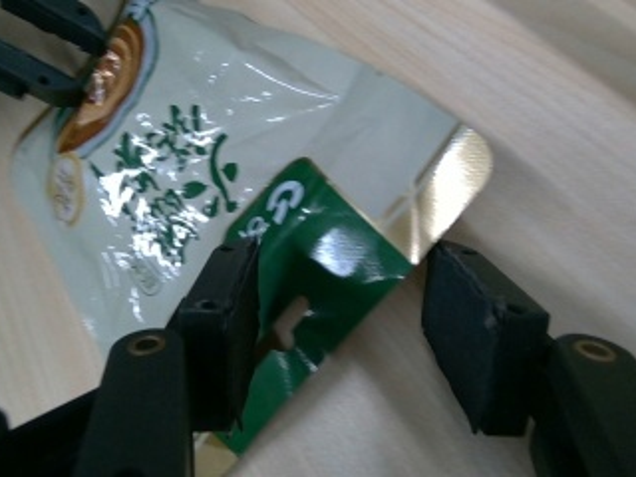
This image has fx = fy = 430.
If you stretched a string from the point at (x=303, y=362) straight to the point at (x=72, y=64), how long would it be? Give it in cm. 17.9
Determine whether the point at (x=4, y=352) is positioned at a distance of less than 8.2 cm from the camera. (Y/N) N
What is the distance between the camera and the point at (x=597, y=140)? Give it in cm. 10.4
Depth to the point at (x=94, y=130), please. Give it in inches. 6.2
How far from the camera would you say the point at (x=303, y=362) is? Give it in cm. 10.9
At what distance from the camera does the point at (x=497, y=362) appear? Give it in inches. 2.7
